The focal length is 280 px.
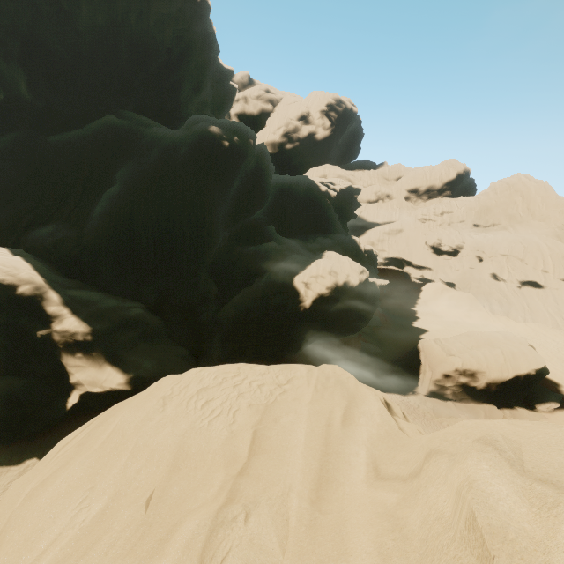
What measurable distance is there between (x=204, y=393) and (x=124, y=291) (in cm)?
2529

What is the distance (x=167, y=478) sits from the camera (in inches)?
212

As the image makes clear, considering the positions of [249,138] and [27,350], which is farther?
[249,138]

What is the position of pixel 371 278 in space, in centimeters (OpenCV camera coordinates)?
(1125, -39, 3547)

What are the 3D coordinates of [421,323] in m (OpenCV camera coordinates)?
(21.86, 6.55, 44.12)

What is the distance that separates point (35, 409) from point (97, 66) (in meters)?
40.8

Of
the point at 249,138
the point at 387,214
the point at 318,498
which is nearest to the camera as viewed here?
the point at 318,498

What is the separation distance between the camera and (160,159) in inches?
1163

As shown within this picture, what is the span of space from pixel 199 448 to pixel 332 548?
12.5 feet

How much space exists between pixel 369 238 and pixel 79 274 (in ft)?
192

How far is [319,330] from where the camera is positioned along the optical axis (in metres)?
29.2

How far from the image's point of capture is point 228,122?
118 ft

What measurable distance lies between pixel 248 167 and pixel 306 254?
13952mm

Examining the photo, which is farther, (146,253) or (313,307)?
(146,253)

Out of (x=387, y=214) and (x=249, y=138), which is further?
(x=387, y=214)

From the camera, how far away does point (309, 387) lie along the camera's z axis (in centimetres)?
812

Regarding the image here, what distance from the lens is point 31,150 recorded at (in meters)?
32.4

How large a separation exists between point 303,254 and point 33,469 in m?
30.0

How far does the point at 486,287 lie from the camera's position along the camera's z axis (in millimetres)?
46531

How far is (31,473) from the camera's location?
7.48 meters

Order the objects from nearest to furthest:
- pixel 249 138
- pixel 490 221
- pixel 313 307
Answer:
pixel 313 307 → pixel 249 138 → pixel 490 221

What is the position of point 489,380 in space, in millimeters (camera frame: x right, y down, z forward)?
(17295, 8188, 23500)

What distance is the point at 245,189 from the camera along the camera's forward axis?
3675 centimetres
